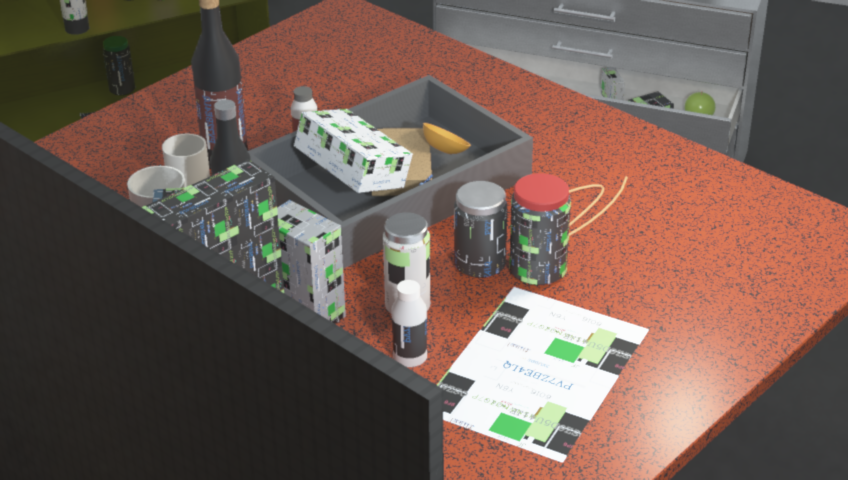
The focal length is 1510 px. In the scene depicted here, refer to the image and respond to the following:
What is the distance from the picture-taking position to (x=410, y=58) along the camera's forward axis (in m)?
2.758

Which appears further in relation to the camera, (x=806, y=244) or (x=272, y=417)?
(x=806, y=244)

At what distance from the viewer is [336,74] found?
271.4 cm

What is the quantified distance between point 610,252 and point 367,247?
0.366 metres

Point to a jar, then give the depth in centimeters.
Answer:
(406, 255), 208.0 centimeters

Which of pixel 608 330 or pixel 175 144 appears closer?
pixel 608 330

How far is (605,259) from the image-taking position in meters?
2.261

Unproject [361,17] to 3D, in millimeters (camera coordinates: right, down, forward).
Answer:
(-119, -425, 2887)

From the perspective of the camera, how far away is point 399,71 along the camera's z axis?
107.09 inches

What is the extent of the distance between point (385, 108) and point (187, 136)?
338 mm

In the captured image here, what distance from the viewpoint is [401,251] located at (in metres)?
2.076

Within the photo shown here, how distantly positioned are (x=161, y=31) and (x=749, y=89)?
1608 mm

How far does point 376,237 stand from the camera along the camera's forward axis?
2265mm

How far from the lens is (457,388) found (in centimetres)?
203.2

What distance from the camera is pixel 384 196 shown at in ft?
7.861

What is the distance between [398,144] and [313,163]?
18.5cm

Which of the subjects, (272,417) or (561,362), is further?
(561,362)

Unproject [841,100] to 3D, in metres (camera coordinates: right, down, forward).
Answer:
(1.112, -0.372, 4.022)
